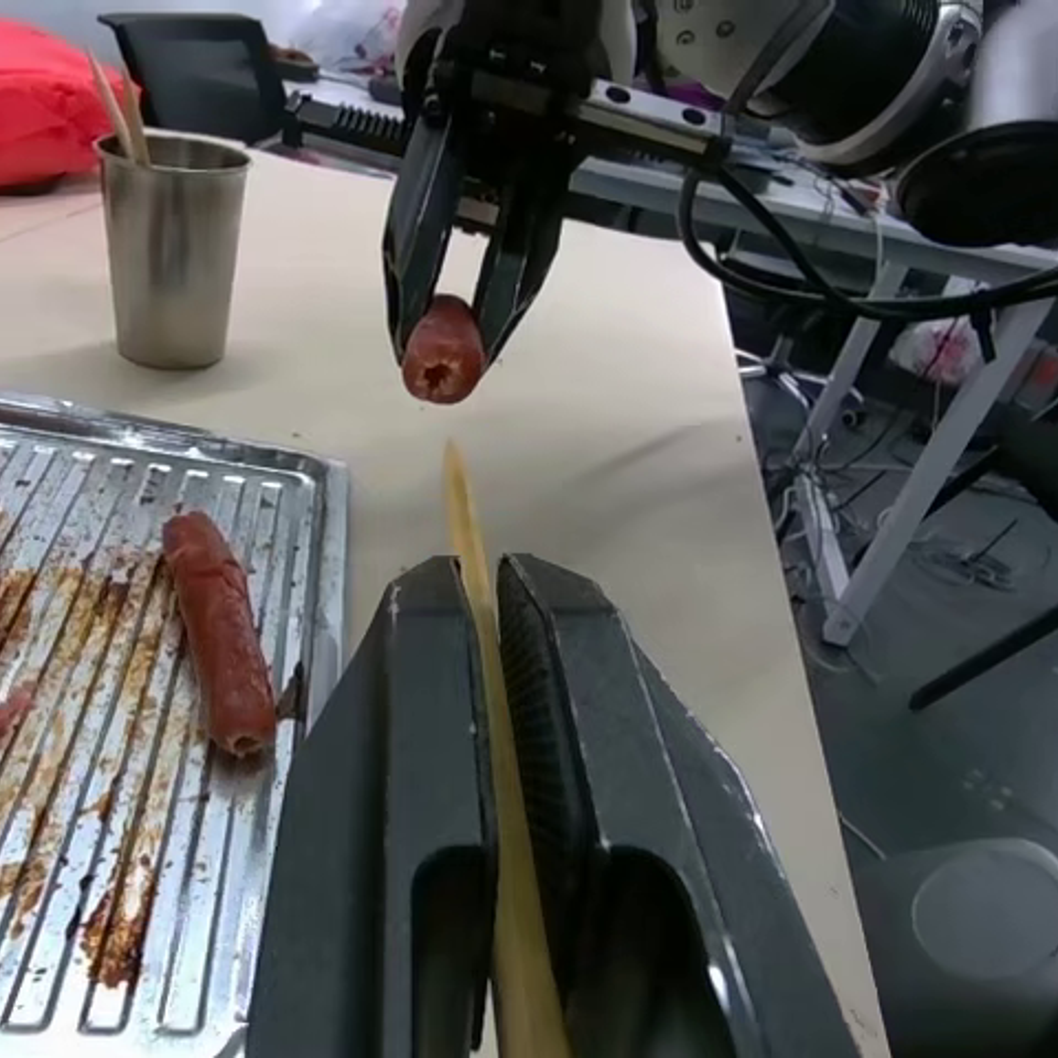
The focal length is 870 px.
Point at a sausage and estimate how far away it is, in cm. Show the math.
Pixel: (210, 583)
Edges: (189, 641), (253, 625)
Size in pixels = √((253 - 189)² + (641 - 625)²) = 66 px
Actual size ≈ 1.7 cm
Depth = focal length · actual size / size in pixels = 870 · 1.7 / 66 = 22.4 cm
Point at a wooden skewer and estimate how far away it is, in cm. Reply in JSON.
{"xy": [530, 1008], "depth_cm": 6.2}
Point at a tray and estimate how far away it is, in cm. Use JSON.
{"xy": [62, 893], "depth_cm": 17.4}
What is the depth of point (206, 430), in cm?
32.4
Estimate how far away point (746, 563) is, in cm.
32.7
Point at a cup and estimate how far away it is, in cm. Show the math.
Pixel: (170, 208)
Edges: (109, 242), (234, 259)
Size in pixels = √((234 - 109)² + (259 - 242)²) = 126 px
Actual size ≈ 5.2 cm
Depth = focal length · actual size / size in pixels = 870 · 5.2 / 126 = 35.9 cm
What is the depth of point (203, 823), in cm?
19.2
